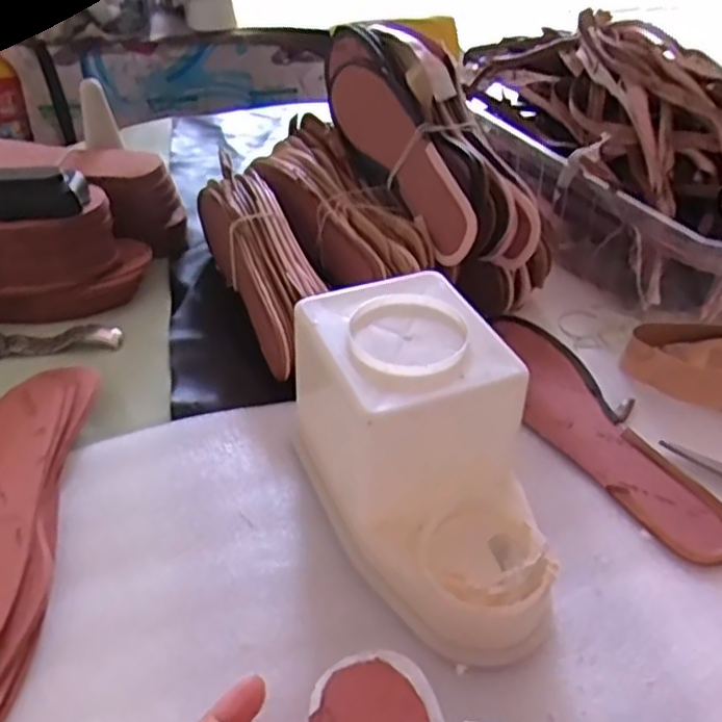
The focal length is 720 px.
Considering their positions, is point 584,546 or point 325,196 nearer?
point 584,546

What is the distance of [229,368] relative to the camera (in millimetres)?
548

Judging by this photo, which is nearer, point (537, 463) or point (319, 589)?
point (319, 589)

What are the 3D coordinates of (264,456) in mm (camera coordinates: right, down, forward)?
(-63, 63, 473)

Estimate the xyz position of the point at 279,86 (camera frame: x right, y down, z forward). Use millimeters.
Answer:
(-128, -430, 1127)

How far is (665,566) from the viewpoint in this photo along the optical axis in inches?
16.23

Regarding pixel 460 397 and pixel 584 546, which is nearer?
pixel 460 397

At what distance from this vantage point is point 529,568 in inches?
14.45

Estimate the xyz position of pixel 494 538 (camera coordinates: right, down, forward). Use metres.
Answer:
(0.073, 0.097, 0.393)

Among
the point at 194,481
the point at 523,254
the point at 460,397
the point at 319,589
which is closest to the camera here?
the point at 460,397

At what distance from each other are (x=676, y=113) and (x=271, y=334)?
405 mm

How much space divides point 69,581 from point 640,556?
1.080 feet

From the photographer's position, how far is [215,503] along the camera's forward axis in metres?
0.444

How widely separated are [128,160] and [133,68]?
0.533 meters

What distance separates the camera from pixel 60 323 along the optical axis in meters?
0.605

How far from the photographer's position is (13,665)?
1.208ft

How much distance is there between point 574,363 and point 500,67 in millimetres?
377

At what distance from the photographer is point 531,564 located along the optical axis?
0.366 meters

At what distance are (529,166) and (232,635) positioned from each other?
0.492m

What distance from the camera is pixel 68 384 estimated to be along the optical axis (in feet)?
1.662

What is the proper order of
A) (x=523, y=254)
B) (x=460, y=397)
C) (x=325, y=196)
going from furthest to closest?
1. (x=325, y=196)
2. (x=523, y=254)
3. (x=460, y=397)

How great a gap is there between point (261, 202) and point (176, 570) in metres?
0.321

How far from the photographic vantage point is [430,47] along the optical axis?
61.4 centimetres
